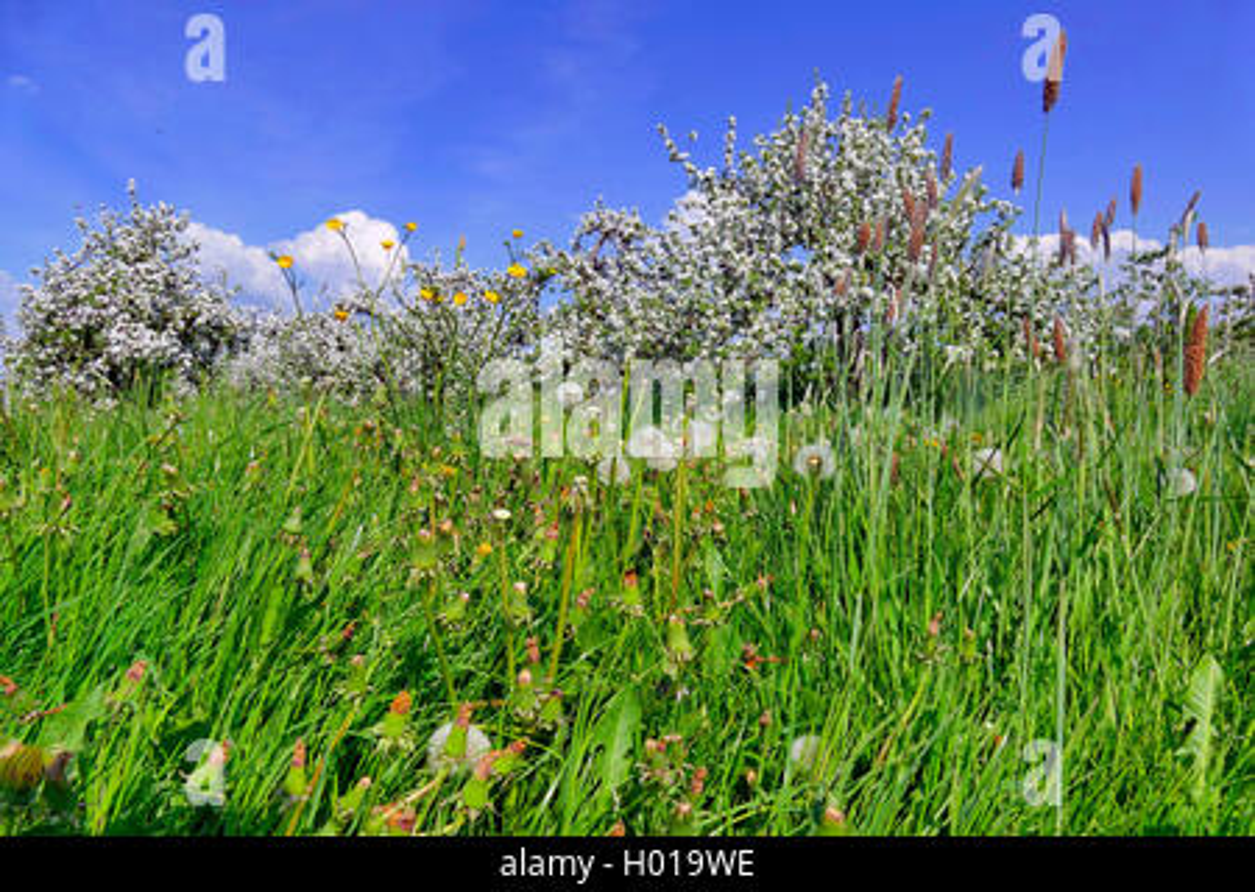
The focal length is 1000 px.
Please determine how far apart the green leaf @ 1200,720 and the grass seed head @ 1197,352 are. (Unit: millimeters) 256 mm.
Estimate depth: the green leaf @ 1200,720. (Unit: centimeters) 65 cm.
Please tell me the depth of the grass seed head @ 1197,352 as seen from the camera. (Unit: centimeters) 72 cm.
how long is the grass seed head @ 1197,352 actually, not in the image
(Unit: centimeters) 6 cm.
